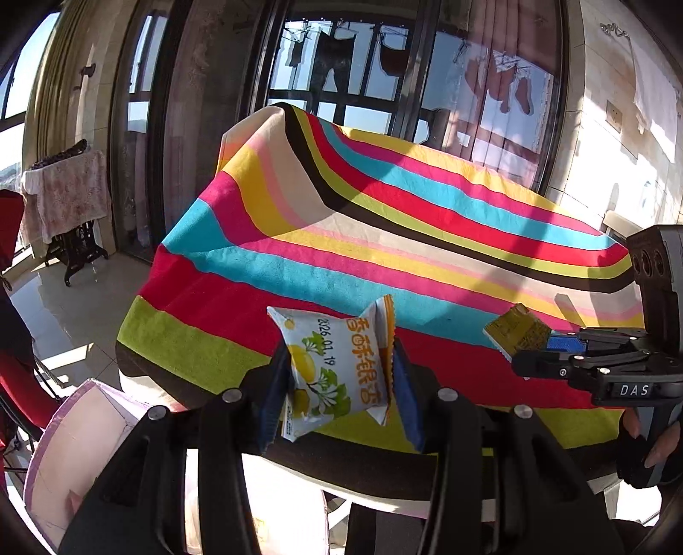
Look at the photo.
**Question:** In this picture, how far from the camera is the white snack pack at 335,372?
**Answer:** 9.8 centimeters

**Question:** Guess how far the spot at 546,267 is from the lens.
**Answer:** 45.0 centimeters

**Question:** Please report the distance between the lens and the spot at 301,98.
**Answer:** 170.5 centimeters

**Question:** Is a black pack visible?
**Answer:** no

